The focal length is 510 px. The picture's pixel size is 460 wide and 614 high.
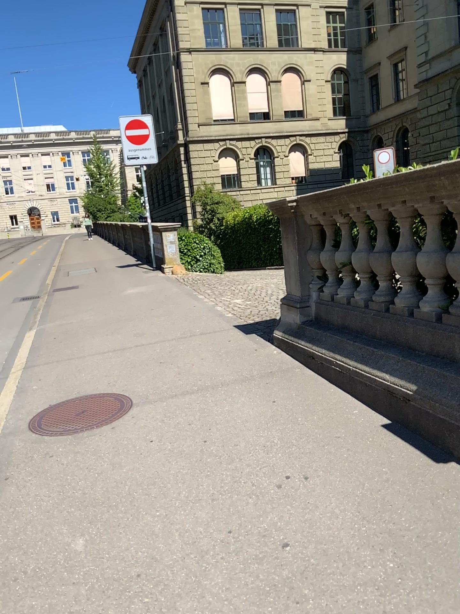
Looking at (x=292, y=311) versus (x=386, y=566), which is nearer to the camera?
(x=386, y=566)

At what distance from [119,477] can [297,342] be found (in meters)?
2.01

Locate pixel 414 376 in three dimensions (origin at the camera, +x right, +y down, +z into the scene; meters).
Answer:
(1.04, 0.40, 2.89)

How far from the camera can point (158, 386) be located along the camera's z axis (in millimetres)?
4102

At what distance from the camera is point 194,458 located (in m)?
2.89

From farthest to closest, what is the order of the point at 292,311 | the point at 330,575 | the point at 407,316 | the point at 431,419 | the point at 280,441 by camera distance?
the point at 292,311 > the point at 407,316 > the point at 280,441 > the point at 431,419 > the point at 330,575

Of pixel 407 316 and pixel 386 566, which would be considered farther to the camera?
pixel 407 316

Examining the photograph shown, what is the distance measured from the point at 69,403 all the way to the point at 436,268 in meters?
2.75

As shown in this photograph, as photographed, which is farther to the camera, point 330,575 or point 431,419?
point 431,419

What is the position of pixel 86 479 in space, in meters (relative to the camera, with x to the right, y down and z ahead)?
(-0.79, 0.95, 2.79)

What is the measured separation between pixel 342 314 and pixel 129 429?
5.92 ft

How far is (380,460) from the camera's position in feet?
8.61

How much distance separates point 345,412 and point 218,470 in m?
0.96

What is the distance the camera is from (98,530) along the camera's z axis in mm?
2312

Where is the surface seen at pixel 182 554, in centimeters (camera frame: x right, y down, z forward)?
(-20, 102, 209)

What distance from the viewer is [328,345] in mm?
3867

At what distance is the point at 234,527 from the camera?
2225 millimetres

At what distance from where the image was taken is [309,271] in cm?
447

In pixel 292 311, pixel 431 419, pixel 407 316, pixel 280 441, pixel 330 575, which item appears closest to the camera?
pixel 330 575

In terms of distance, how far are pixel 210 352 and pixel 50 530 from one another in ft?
8.36

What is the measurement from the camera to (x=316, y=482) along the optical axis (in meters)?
2.50

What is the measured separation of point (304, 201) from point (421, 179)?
153 centimetres

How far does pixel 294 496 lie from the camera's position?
2408 mm
